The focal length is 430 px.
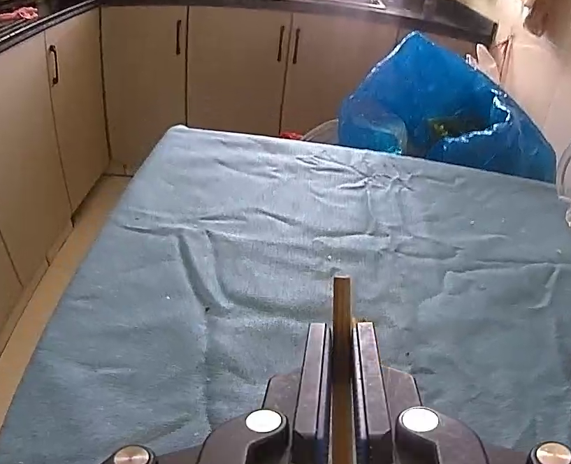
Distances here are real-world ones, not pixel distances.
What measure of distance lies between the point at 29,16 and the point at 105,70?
47.6 cm

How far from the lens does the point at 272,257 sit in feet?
1.366

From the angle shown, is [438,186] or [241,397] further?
[438,186]

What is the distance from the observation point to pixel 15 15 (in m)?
0.993

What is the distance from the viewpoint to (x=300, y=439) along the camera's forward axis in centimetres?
7.7

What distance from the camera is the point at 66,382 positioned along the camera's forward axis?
0.927ft

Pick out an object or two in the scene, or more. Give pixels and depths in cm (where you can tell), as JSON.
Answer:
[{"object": "blue plastic bag", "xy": [444, 107], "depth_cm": 82.8}, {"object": "single wooden chopstick", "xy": [344, 422]}, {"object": "worktop", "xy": [277, 233], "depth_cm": 44.5}]

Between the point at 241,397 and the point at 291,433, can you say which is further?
the point at 241,397

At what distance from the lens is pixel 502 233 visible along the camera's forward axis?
1.584 ft

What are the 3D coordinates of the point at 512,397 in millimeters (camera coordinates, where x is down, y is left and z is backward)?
(141, -186, -304)

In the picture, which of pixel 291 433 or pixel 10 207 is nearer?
pixel 291 433

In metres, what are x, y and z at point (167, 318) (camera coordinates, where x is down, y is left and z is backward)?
(0.071, 0.100, -0.345)

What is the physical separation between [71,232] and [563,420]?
158.7 centimetres

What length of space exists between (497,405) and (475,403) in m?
0.020

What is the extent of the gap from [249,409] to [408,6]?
5.439ft

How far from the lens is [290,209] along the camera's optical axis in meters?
0.479

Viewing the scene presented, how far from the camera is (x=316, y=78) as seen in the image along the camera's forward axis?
1.446m

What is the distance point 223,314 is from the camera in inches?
13.99
